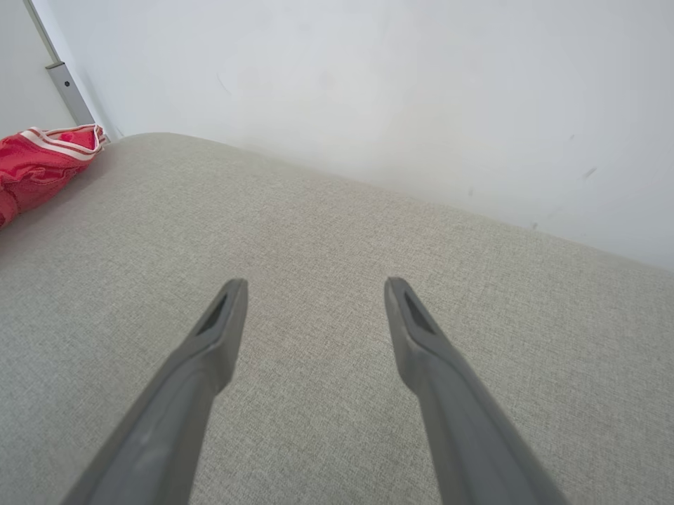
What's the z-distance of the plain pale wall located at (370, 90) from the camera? The depth is 46cm.
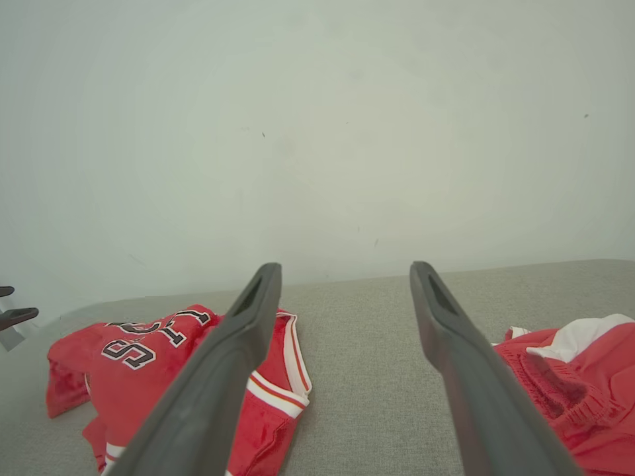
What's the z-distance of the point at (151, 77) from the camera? The depth is 62cm.
